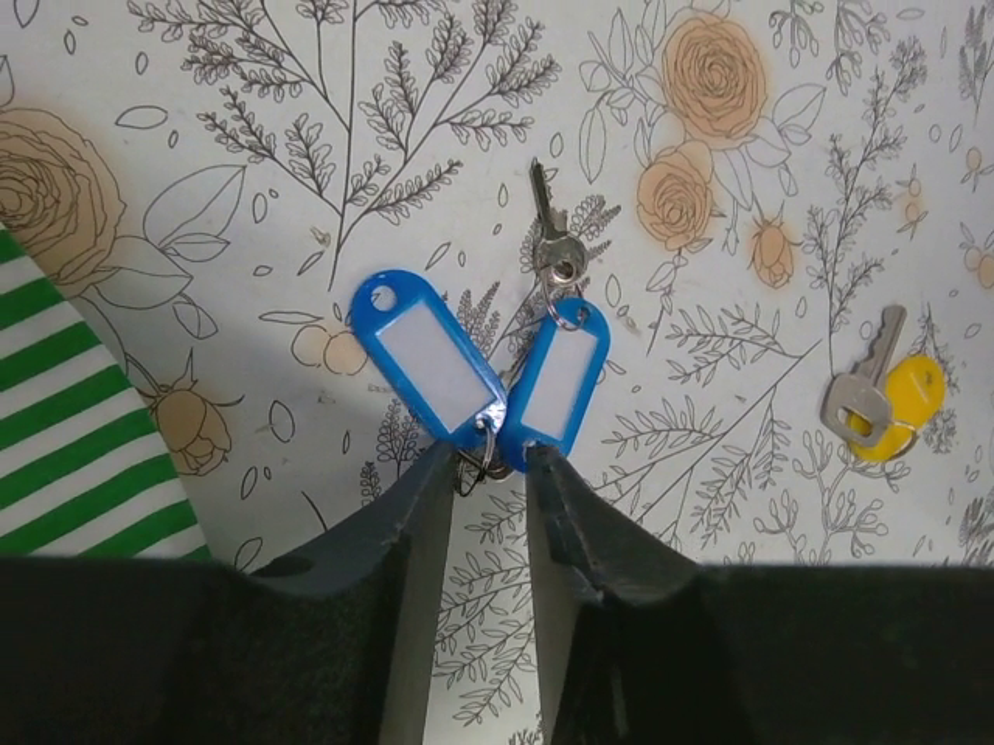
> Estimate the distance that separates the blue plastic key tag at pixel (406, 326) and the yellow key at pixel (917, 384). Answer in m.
about 0.182 meters
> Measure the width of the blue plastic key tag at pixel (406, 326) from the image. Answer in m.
about 0.022 meters
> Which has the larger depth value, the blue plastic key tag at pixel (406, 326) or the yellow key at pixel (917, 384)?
the yellow key
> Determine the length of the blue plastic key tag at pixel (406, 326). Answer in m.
about 0.049 meters
